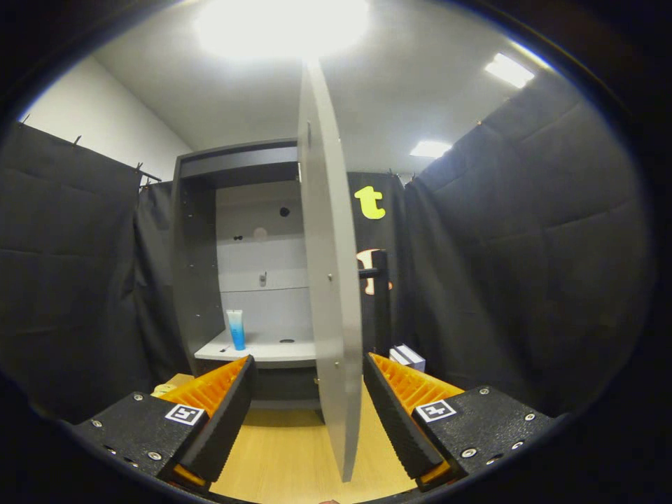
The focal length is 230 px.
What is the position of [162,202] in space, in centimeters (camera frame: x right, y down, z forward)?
(-106.4, -37.2, 110.2)

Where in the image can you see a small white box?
(409,355)

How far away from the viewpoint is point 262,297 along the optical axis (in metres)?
0.76

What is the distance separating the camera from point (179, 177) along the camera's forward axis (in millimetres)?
506

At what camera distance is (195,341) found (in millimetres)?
482

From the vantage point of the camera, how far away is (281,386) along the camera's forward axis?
22.99 inches

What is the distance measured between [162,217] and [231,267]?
79.7 centimetres

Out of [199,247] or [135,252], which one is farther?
[135,252]

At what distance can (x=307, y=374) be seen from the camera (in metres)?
0.67

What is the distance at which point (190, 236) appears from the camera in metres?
0.56

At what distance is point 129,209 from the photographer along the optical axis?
3.087 feet

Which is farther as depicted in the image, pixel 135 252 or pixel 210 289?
pixel 135 252

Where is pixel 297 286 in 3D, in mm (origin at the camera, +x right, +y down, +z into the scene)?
(-133, 137, 776)

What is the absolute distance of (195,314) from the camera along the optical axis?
0.52 metres

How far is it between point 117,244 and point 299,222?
3.444 ft

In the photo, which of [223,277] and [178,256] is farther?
[223,277]

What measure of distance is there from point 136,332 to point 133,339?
5.3cm

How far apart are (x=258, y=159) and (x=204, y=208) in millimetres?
290
